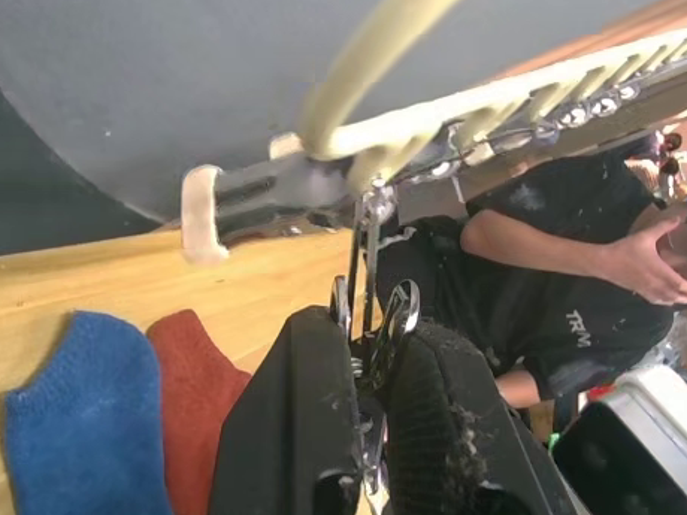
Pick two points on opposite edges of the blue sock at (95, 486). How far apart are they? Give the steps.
Real size ≈ 7.6 cm
Edges: (15, 501), (163, 475)
Size in pixels = sqrt((163 - 15)^2 + (501 - 475)^2) = 150 px
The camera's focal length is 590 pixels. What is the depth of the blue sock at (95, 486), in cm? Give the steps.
Distance = focal length * real size / size in pixels = 590 * 7.6 / 150 = 29.9 cm
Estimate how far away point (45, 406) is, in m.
0.272
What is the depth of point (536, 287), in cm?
106.0
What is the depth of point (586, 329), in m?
1.032
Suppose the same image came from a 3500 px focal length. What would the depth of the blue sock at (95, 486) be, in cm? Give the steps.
Distance = focal length * real size / size in pixels = 3500 * 7.6 / 150 = 177.3 cm
